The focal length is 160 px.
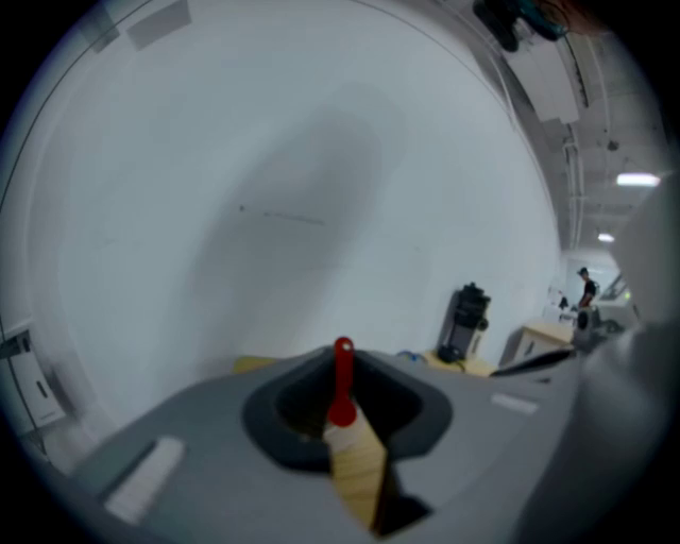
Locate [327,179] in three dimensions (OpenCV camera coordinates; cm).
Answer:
(-2.3, -15.4, 24.1)

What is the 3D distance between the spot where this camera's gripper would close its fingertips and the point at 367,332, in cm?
21.1

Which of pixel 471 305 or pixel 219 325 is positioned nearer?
pixel 219 325

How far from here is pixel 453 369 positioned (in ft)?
0.978

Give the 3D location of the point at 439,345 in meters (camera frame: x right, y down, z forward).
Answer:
(0.282, 0.213, 0.398)

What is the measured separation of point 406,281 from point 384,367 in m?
0.272

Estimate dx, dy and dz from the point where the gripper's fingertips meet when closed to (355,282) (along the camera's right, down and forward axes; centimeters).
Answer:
(1.6, -3.6, 17.2)

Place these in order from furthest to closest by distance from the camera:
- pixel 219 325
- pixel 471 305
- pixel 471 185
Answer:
pixel 471 185, pixel 471 305, pixel 219 325

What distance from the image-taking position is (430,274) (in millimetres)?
341

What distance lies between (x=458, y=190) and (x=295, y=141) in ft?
1.327

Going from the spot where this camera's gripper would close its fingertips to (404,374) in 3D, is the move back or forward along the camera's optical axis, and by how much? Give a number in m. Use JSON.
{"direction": "back", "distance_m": 0.049}

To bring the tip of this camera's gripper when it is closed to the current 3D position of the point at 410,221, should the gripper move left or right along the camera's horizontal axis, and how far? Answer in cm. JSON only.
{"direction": "right", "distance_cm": 13.2}

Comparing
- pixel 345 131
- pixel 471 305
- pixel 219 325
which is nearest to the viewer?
pixel 219 325

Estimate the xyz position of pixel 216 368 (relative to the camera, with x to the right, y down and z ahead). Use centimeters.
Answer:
(-22.5, 17.2, 21.8)

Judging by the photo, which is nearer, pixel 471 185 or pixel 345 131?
pixel 345 131

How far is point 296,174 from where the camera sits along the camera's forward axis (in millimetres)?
225

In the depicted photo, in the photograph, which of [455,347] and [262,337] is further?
[455,347]

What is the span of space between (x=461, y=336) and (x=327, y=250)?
398 mm

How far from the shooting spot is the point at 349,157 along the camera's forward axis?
0.246 metres

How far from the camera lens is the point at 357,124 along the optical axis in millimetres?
240

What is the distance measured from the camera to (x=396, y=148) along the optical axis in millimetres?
272

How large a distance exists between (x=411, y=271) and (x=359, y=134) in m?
0.291

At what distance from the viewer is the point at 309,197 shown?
0.777ft

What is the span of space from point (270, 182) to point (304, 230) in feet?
0.302

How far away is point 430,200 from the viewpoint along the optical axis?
31.5cm

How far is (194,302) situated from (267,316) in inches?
4.75

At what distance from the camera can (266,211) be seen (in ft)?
0.719
